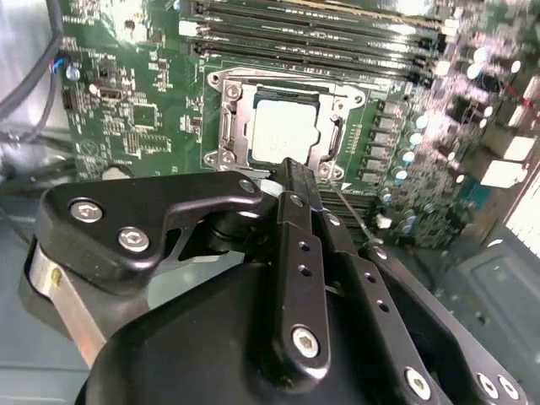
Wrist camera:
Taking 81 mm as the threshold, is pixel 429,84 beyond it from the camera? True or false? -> True
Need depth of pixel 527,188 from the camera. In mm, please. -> Approx. 218 mm
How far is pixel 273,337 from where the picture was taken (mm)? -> Approx. 61 mm
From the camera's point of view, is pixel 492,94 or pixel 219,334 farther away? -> Pixel 492,94
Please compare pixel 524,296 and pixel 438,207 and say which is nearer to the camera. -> Pixel 524,296
